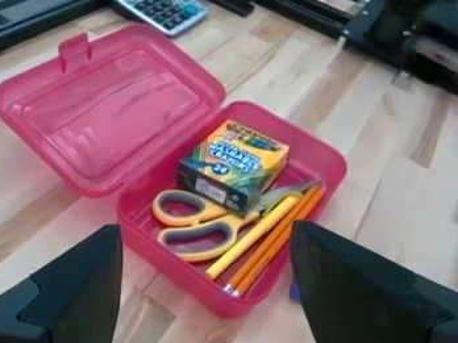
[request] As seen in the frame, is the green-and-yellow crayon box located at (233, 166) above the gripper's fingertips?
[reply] yes
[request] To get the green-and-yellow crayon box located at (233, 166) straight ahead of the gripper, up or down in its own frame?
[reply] down
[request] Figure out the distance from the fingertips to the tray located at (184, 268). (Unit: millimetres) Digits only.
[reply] 220
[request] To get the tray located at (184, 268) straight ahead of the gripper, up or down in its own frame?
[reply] down
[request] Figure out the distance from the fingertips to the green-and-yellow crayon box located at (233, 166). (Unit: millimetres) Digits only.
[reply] 285
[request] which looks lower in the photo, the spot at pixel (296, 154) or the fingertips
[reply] the fingertips
